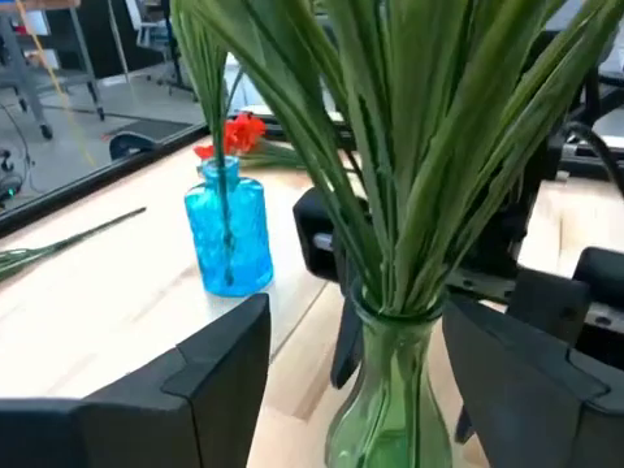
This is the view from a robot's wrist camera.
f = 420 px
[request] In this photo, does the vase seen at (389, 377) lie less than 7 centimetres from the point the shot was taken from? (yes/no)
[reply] No.
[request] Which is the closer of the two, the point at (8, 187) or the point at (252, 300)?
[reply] point at (252, 300)
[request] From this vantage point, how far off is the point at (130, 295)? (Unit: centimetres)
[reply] 36.2
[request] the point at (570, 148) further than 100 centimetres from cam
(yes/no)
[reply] No.
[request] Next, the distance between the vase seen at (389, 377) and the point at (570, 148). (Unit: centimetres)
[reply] 51.2
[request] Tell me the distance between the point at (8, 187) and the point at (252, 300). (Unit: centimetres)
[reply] 322.5
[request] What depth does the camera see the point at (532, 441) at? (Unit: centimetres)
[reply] 6.8
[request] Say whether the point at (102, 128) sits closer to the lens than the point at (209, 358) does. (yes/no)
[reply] No.
